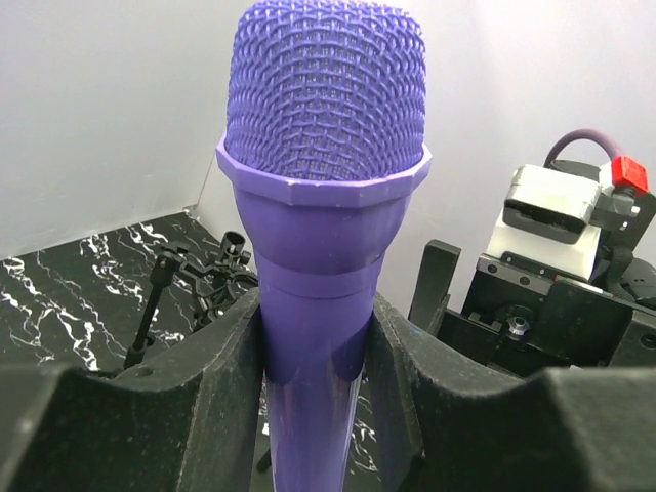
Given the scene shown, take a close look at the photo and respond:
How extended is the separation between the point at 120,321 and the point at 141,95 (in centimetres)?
37.9

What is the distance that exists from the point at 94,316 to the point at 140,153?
309 mm

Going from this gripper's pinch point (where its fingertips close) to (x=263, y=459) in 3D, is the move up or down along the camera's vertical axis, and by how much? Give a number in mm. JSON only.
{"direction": "down", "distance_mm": 271}

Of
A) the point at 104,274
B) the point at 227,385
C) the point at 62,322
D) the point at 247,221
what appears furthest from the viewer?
the point at 104,274

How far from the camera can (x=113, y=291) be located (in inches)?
27.42

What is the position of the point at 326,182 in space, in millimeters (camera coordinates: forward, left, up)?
(81, -1, 13)

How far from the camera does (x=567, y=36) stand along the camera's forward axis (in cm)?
54.5

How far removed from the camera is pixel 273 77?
78mm

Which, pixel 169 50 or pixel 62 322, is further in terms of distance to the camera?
pixel 169 50

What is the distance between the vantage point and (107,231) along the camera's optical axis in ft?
2.622

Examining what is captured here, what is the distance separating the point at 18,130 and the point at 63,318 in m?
0.281

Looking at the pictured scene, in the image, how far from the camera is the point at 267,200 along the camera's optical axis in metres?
0.085

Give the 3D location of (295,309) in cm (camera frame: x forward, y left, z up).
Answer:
(10.4, 0.6, -1.5)

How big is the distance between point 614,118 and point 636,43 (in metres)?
0.091

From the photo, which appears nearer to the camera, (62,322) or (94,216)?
(62,322)

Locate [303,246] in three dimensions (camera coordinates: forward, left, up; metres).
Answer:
(0.090, 0.004, 0.001)

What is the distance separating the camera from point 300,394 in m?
0.122

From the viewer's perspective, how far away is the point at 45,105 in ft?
1.826

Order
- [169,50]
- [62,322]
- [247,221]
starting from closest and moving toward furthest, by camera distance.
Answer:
1. [247,221]
2. [62,322]
3. [169,50]

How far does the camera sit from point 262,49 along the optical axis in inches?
3.06

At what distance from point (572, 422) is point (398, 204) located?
0.207 feet

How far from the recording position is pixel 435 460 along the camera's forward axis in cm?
6.3

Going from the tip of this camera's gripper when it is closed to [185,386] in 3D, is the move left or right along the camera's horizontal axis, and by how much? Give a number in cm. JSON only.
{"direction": "left", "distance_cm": 1.7}

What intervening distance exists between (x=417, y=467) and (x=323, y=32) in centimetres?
8.1

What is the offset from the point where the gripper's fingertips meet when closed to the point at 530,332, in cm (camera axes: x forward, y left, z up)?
(10.3, -13.5, -3.5)

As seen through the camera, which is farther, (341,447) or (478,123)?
(478,123)

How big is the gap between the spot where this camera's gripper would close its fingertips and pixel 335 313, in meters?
0.045
